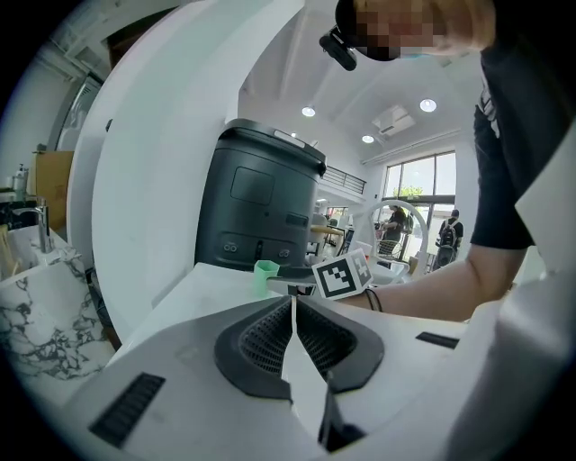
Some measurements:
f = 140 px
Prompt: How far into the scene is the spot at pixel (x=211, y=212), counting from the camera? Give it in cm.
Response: 47 cm.

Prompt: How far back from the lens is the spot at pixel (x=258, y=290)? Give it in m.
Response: 0.35 m.

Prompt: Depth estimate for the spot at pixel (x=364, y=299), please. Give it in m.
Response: 0.20 m.

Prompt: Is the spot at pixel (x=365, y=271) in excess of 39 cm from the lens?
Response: Nope.

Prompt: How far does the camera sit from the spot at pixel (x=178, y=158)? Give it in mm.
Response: 223 mm.

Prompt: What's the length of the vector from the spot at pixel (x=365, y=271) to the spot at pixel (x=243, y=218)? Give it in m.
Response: 0.45 m.

